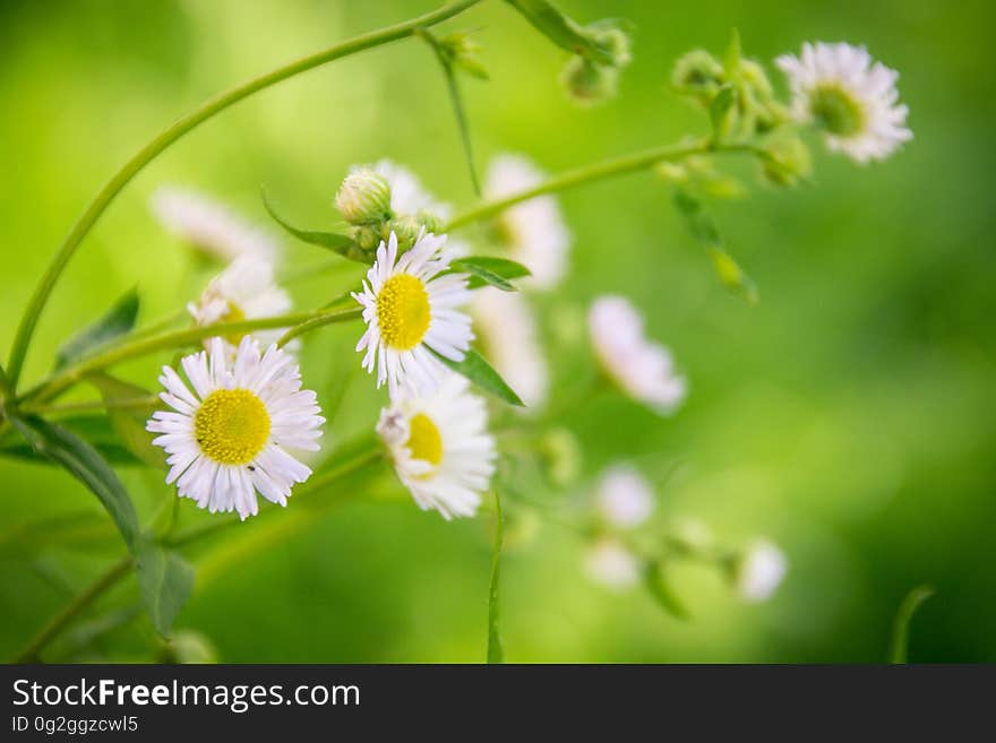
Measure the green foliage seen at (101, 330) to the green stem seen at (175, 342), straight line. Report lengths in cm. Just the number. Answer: 2.7
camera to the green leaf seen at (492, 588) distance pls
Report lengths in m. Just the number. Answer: 0.171
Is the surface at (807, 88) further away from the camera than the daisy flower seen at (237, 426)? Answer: Yes.
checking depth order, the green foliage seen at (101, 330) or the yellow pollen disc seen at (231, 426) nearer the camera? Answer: yellow pollen disc
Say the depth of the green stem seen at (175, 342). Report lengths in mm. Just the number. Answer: 174
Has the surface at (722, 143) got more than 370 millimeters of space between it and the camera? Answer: No.
